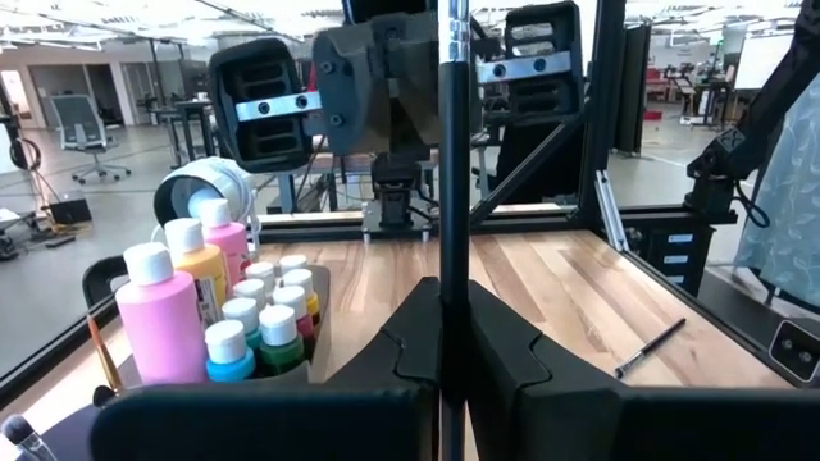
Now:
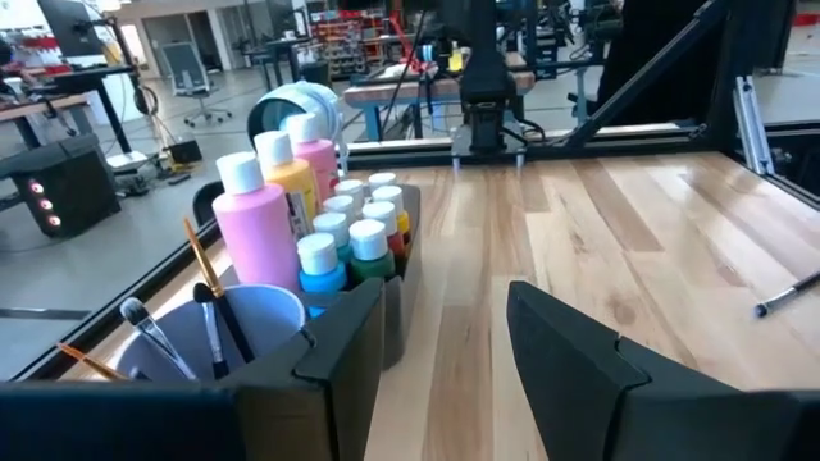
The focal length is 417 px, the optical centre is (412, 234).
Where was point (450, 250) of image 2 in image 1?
[359, 325]
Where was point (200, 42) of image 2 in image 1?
[98, 95]
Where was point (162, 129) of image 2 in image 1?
[42, 186]
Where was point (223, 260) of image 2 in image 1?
[120, 344]
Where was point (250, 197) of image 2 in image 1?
[158, 288]
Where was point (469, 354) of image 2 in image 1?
hidden
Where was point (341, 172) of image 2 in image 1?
[252, 247]
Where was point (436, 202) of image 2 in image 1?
[347, 277]
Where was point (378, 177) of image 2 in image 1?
[289, 259]
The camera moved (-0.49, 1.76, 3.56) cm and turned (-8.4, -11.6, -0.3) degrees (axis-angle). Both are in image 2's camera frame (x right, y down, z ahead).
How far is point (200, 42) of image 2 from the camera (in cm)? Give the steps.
In image 1: (98, 95)
Lens distortion: small
Without the rotation = (98, 95) rotated by (8.4, 11.6, 0.3) degrees = (202, 43)
Parallax in x = 202 - 200 = 2 px, too small to triangulate
Depth ≈ 495.0 cm
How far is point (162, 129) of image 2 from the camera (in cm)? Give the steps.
In image 1: (42, 186)
Lens distortion: small
Without the rotation = (42, 186) rotated by (8.4, 11.6, 0.3) degrees = (165, 132)
Parallax in x = 165 - 162 = 3 px, too small to triangulate
Depth ≈ 453.8 cm
